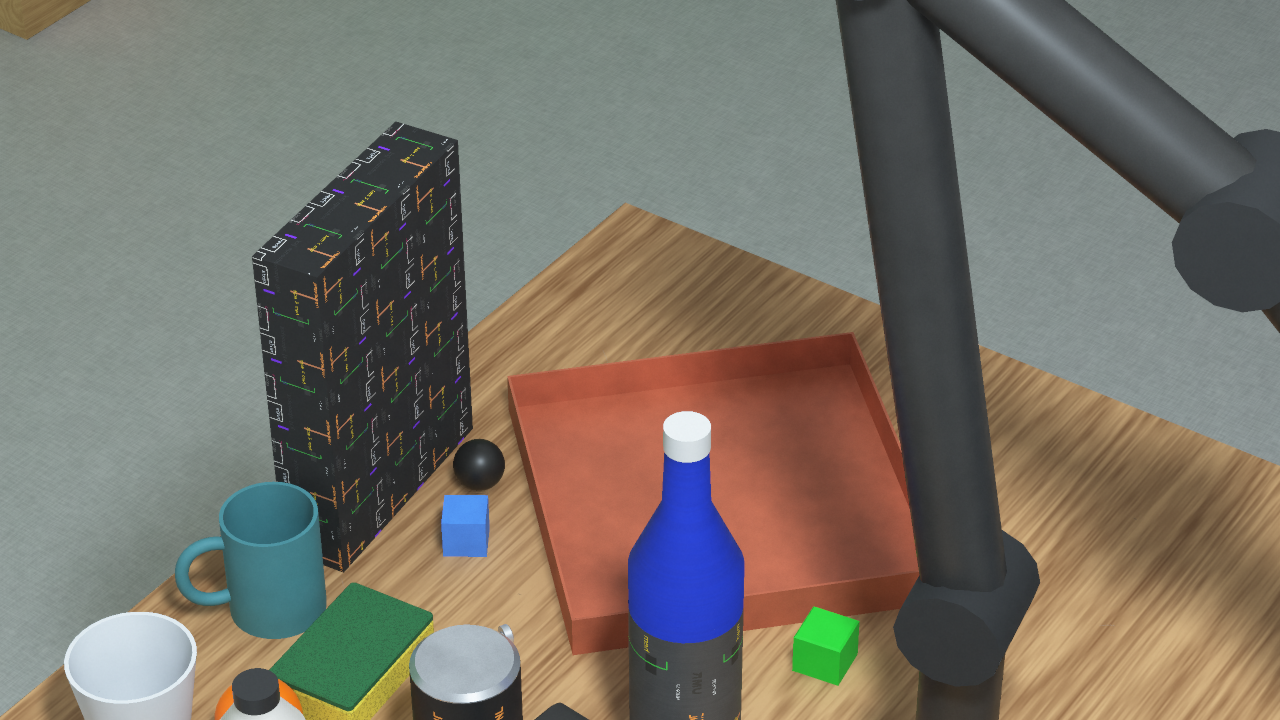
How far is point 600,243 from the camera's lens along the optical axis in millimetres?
2502

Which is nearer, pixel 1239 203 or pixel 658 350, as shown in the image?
pixel 1239 203

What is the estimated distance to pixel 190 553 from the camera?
6.844 feet

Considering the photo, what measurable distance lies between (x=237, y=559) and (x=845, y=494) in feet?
1.547

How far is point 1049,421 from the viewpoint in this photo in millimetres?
2312

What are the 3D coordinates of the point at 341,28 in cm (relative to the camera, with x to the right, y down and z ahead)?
(-45.0, -50.0, 442.5)

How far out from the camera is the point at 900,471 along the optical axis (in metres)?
2.240

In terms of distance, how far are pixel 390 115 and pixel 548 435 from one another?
6.581 feet

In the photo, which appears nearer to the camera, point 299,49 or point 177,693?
point 177,693

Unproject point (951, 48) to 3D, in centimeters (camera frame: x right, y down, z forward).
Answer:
(46.5, -46.5, 437.3)

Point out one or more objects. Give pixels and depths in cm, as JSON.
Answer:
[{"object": "sponge", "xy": [353, 654], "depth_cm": 206.1}]

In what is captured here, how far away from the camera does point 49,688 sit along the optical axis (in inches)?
82.02

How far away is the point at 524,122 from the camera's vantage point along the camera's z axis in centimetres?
422.2

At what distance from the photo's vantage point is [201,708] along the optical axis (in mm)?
2067

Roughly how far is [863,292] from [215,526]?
0.933 m

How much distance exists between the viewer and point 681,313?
2.424 metres

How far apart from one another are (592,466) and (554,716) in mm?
292
